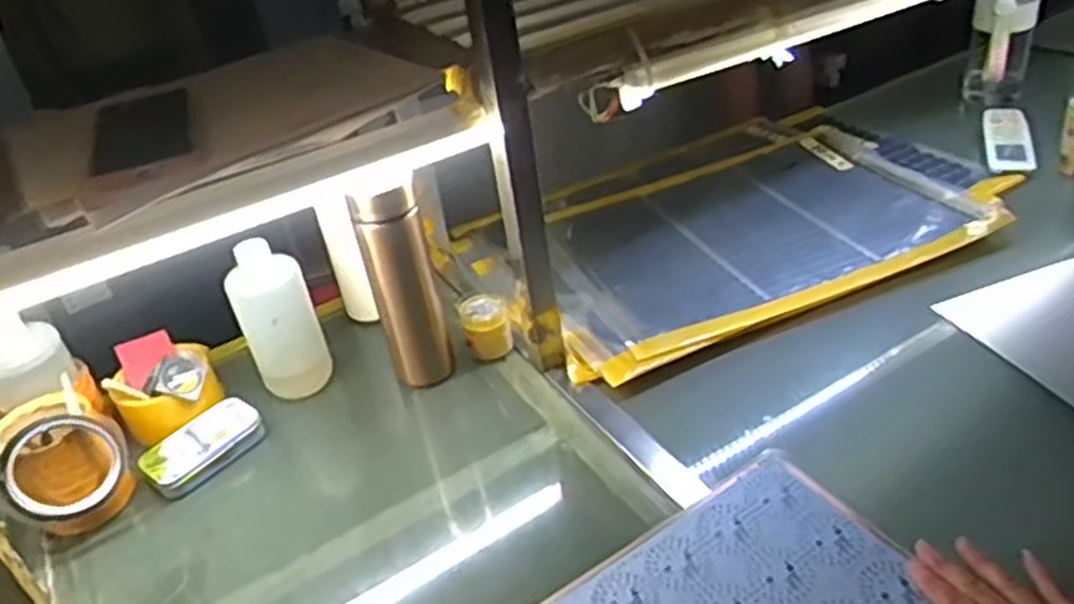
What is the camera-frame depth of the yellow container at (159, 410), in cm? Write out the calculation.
Opposite edges: (113, 405), (209, 350)
Actual span parallel to the image plane ≈ 11.2 cm
Apparent span = √((209 − 113)² + (405 − 350)²) = 111 px
Focal length ≈ 830 px
Distance from the camera = focal length × actual span ÷ apparent span = 830 × 11.2 ÷ 111 = 83.7 cm
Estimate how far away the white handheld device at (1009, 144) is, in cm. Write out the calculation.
Opposite edges: (1009, 107), (1009, 171)
Actual span parallel to the image plane ≈ 8.4 cm
Apparent span = 171 − 107 = 64 px
Distance from the camera = focal length × actual span ÷ apparent span = 830 × 8.4 ÷ 64 = 108.9 cm
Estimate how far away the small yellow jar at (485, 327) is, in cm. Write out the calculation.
Opposite edges: (478, 294), (495, 360)
Actual span parallel to the image plane ≈ 7.2 cm
Apparent span = √((495 − 478)² + (360 − 294)²) = 68 px
Distance from the camera = focal length × actual span ÷ apparent span = 830 × 7.2 ÷ 68 = 87.9 cm
